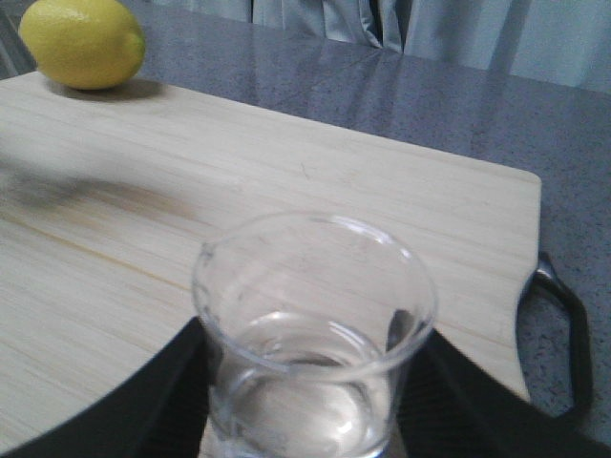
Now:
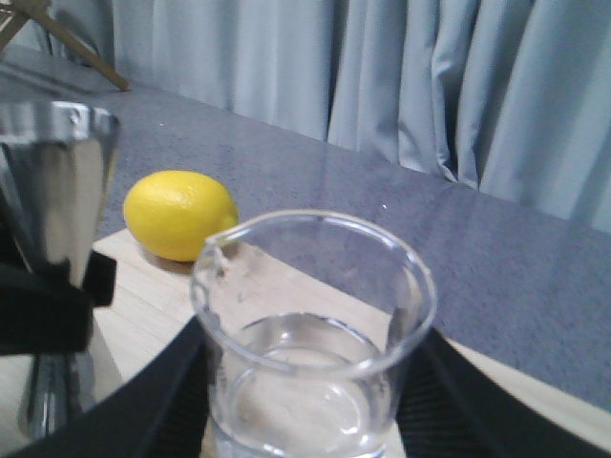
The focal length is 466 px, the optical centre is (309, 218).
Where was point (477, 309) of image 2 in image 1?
[396, 128]
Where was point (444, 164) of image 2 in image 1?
[368, 29]
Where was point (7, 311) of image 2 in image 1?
out of view
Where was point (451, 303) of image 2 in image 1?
[371, 125]
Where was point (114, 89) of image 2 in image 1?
out of view
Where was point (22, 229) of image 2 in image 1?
moved
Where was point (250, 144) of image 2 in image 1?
[169, 25]
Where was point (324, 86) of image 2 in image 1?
out of view
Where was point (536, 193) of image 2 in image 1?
[457, 50]
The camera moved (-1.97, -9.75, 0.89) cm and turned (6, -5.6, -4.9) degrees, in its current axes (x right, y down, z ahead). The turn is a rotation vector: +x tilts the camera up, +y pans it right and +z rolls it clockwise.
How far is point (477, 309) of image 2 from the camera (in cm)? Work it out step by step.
Match in image 1: (396, 128)
Lens distortion: small
Without the rotation = (396, 128) rotated by (-6, 5.6, 4.9) degrees = (448, 186)
Shift in y = 186 - 309 = -123 px
Pixels from centre = 186 - 218 = -32 px
Depth = (focal length * move down - pixels from centre * move ahead) / shift = (466 * (-9.75) - (-32) * 0.89) / (-123) = (-4543.5 - (-28.48)) / (-123) = -4515.02 / (-123) = 36.7 cm
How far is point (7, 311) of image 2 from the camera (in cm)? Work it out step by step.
Match in image 1: out of view, so can't triangulate
Depth by eye ~ 15.0 cm
